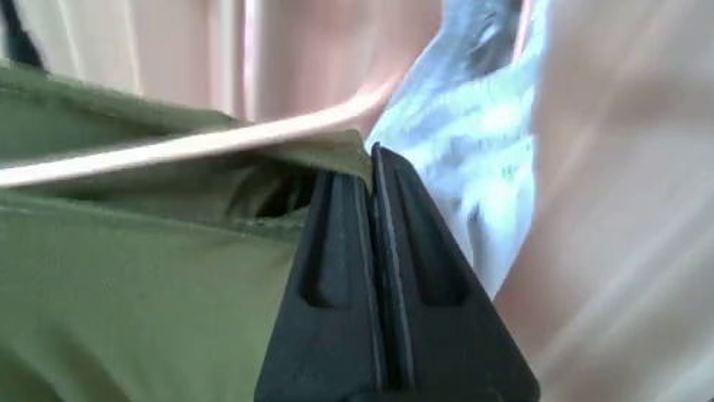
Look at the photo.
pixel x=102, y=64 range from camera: 78 centimetres
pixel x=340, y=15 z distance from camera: 59 centimetres
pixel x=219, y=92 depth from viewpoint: 74 centimetres
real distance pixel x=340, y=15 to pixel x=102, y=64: 46 centimetres
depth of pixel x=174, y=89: 75 centimetres
